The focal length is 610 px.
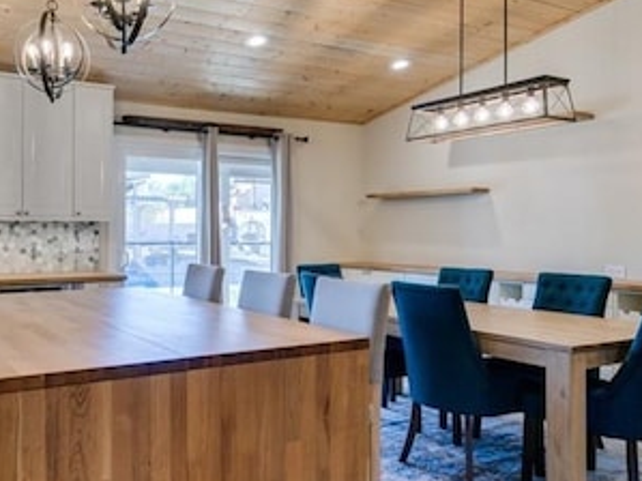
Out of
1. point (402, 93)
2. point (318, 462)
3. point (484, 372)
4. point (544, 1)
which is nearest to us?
point (318, 462)

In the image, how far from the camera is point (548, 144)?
5.18 m

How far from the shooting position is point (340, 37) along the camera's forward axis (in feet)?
15.5

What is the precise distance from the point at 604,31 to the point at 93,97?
3803mm

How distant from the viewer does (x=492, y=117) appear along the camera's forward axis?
384 cm

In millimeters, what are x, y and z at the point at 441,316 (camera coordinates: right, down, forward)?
(549, 365, 3136)

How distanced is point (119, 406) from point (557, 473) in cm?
220

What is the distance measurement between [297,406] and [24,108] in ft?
11.4

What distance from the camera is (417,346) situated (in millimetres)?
3289

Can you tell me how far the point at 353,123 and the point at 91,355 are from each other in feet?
17.5

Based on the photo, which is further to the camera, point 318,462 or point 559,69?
point 559,69

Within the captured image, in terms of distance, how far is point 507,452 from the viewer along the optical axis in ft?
12.6

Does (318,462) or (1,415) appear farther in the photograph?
(318,462)

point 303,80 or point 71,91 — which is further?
point 303,80

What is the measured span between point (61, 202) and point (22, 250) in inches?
21.0

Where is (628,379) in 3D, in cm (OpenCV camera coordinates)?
(129, 60, 300)

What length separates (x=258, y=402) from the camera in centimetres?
177

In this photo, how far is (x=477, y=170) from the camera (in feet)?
18.7

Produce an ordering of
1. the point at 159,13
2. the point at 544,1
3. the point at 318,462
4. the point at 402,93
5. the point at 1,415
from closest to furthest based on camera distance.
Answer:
the point at 1,415
the point at 318,462
the point at 159,13
the point at 544,1
the point at 402,93

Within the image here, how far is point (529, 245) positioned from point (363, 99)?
201 centimetres

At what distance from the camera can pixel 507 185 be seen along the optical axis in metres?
5.47

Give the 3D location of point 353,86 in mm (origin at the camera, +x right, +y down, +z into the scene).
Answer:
(253, -1408, 5700)

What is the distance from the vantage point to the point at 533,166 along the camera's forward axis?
208 inches
